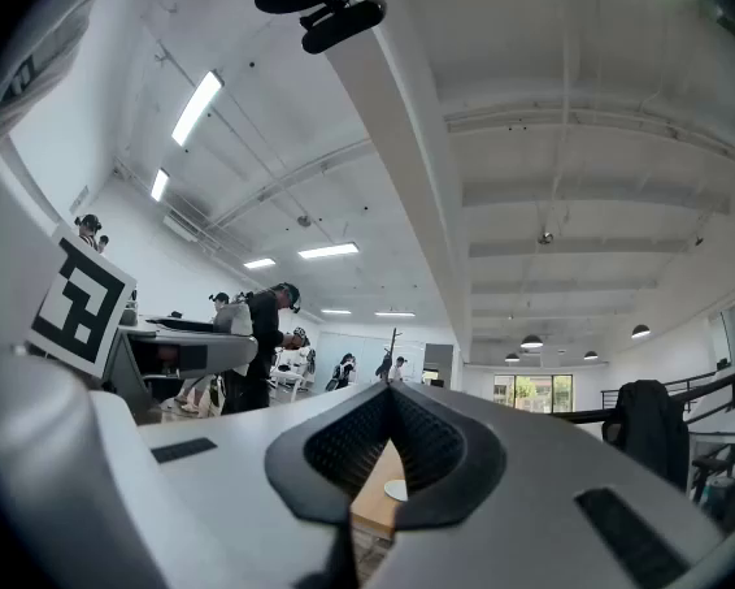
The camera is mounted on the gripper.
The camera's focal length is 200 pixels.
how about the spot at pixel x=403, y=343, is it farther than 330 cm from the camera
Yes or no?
yes

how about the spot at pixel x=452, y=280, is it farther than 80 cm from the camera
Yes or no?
yes

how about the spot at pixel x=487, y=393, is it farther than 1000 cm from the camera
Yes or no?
no

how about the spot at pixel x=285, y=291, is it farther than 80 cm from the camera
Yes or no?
yes

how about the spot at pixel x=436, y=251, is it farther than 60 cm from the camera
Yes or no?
yes

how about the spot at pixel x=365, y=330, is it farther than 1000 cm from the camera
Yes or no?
no

